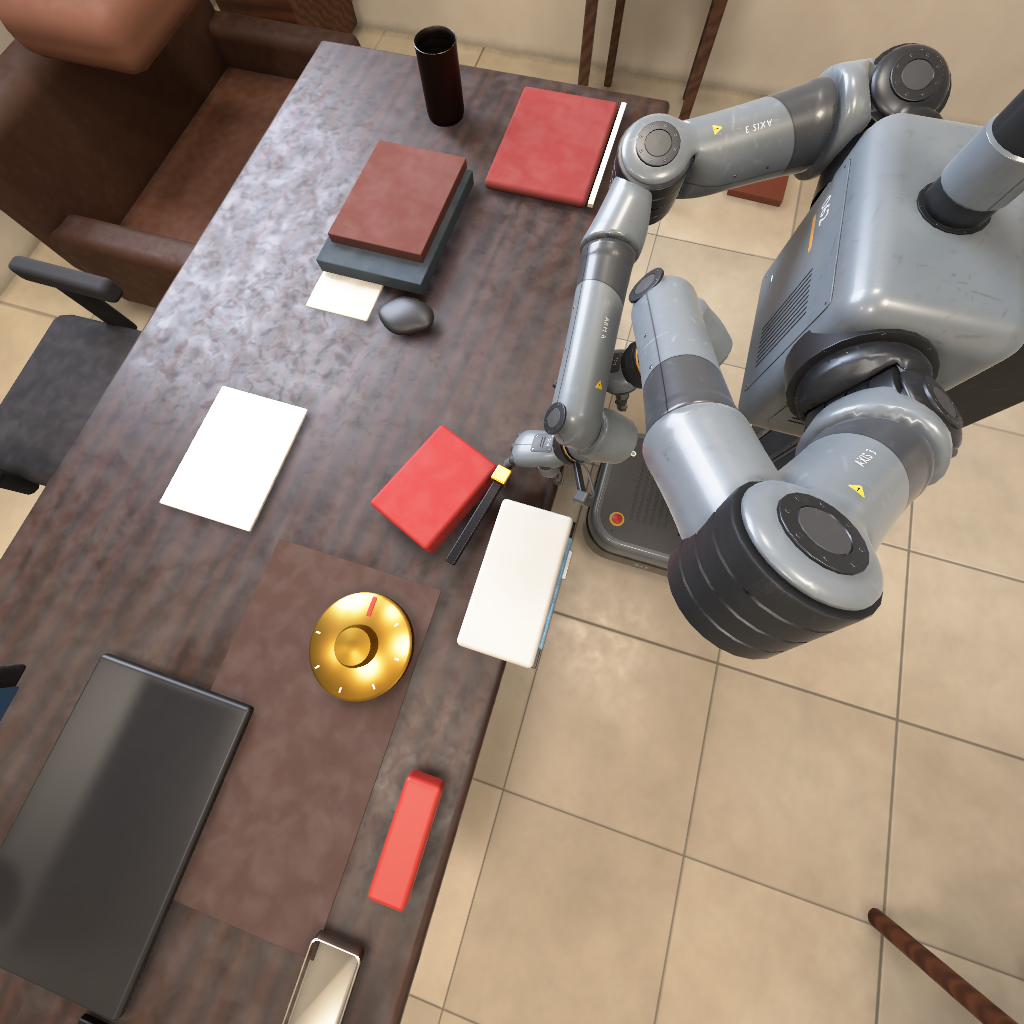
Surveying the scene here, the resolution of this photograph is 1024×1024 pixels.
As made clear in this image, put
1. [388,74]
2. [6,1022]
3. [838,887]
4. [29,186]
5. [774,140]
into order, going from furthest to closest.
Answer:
[29,186], [838,887], [388,74], [6,1022], [774,140]

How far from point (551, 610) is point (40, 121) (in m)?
2.440

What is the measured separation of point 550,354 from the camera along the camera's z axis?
2.821 feet

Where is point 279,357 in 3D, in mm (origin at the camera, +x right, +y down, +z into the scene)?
(-505, -335, 878)

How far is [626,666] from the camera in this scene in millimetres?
1426

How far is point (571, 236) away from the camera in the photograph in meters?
0.938

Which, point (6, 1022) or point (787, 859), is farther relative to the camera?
point (787, 859)

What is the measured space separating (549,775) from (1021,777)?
4.992 ft

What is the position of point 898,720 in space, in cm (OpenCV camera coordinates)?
(129.8, 70.0, 135.8)

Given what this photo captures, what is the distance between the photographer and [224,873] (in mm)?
634

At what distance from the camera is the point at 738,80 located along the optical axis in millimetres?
2091

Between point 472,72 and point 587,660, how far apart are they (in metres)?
1.784

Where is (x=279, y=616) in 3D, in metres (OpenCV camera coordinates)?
(-0.421, 0.189, 0.732)

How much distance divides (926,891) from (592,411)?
6.173 ft

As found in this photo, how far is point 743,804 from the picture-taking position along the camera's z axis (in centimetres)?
131.0

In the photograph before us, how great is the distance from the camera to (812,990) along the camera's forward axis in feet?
3.891

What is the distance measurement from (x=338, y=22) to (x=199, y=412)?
2.834 metres

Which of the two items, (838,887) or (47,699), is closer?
(47,699)

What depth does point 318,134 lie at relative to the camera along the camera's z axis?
1.046 meters

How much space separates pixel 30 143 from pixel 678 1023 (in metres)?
3.537

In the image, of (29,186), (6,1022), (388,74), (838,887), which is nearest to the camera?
(6,1022)

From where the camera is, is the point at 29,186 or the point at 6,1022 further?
the point at 29,186

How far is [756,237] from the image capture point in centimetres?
188.2
